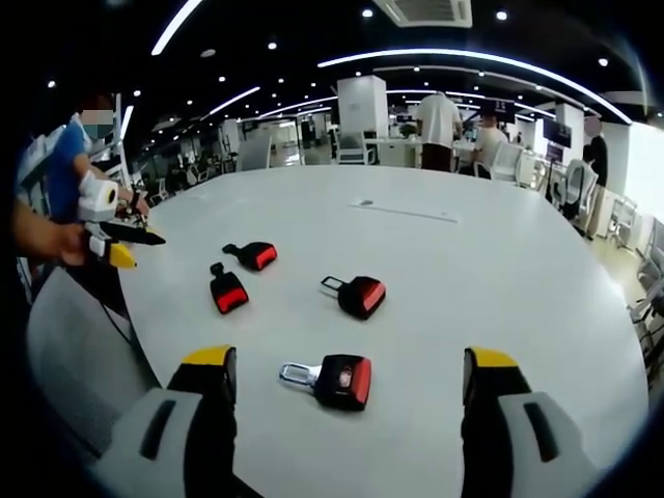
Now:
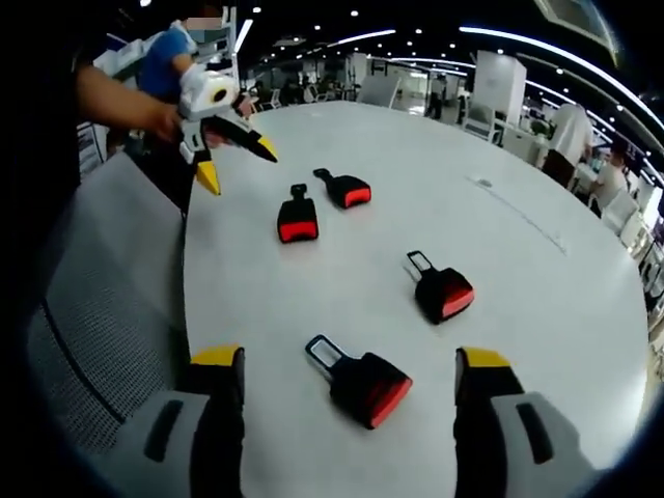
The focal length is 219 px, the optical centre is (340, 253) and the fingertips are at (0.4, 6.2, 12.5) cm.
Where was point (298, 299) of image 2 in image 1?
[255, 347]
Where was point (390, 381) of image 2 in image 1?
[352, 365]
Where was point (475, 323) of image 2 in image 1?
[395, 307]
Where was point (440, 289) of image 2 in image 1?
[354, 293]
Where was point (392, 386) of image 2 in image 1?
[356, 368]
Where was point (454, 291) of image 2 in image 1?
[367, 289]
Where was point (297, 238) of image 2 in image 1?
[233, 305]
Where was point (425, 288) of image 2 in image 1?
[345, 299]
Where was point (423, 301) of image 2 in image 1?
[348, 308]
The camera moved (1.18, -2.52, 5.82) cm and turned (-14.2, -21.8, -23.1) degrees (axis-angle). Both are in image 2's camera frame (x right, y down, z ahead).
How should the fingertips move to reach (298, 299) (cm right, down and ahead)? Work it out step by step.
In image 1: (255, 347)
Lens distortion: too large to triangulate
Depth by eye ~ 21.7 cm
Right of the camera = (x - centre x) * depth / focal length = (298 - 340) * 21.7 / 219 = -4.2 cm
Down from the camera = (y - centre y) * depth / focal length = (299 - 253) * 21.7 / 219 = 4.6 cm
From the fingertips = (right, down, depth) - fingertips = (-4.2, 4.6, 21.7) - (0.4, 6.2, 12.5) = (-4.6, -1.6, 9.2) cm
Between the fingers? no
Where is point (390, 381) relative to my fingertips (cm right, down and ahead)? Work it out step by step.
In image 1: (352, 365)
Lens distortion: too large to triangulate
Depth by eye ~ 13.4 cm
Right of the camera ~ 3.6 cm
Down from the camera ~ 9.1 cm
From the fingertips = (right, down, depth) - fingertips = (3.6, 9.1, 13.4) - (0.4, 6.2, 12.5) = (3.2, 2.9, 0.9) cm
Between the fingers? no
